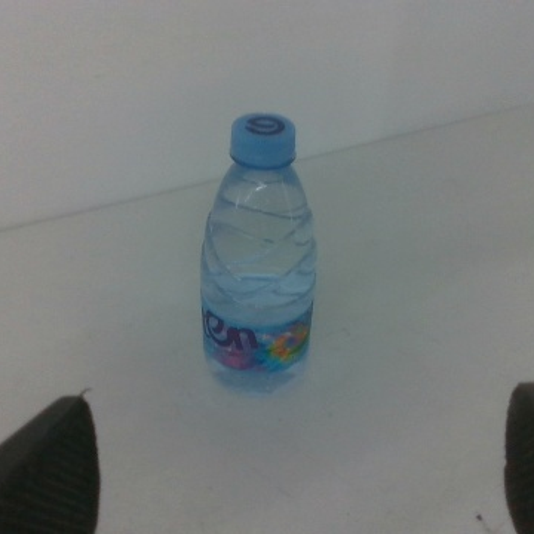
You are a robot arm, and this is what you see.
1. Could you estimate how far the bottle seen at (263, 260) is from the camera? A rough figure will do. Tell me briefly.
The bottle seen at (263, 260) is at a depth of 33 cm.
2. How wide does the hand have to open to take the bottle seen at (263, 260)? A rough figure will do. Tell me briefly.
From the image, the width of the bottle seen at (263, 260) is estimated at 6 cm.
